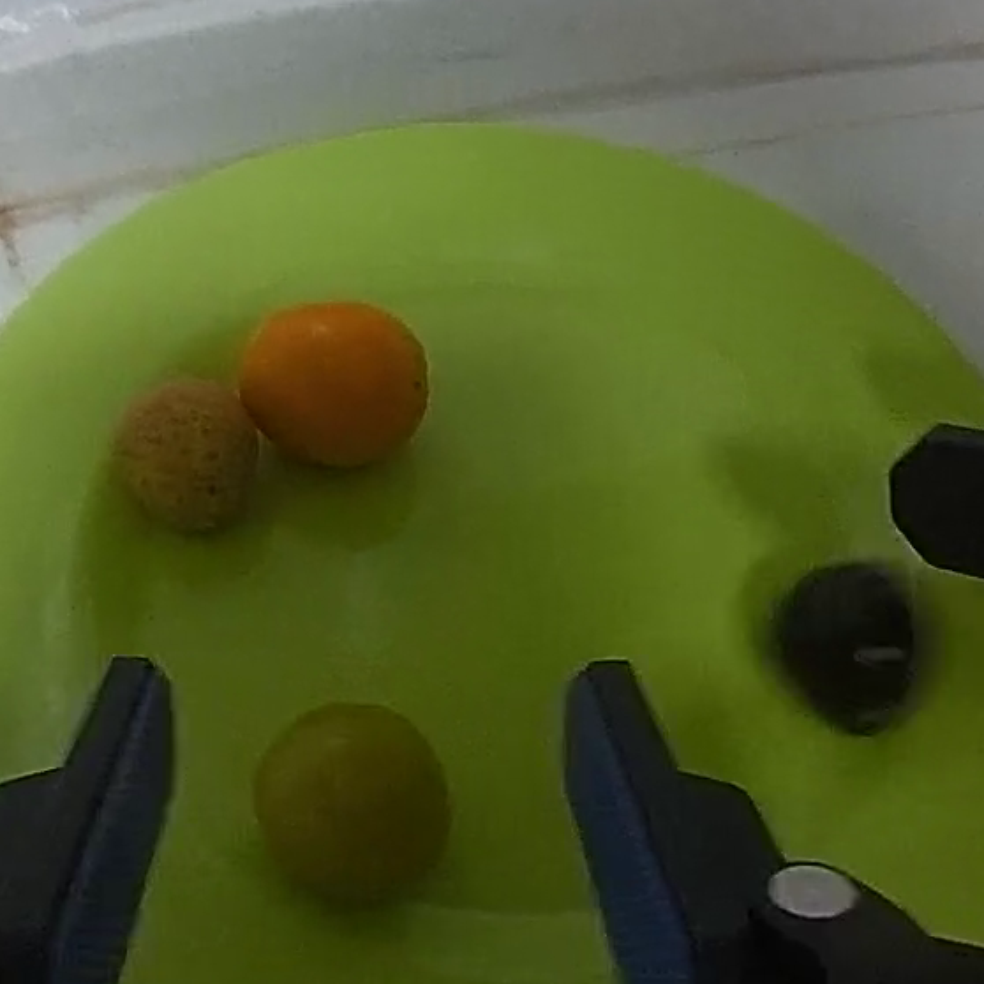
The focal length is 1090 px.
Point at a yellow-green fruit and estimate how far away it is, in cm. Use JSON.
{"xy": [346, 787], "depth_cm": 14.7}
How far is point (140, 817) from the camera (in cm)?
10.0
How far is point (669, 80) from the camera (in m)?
0.302
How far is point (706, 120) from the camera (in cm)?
29.6
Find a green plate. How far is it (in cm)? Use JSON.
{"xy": [679, 388], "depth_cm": 22.2}
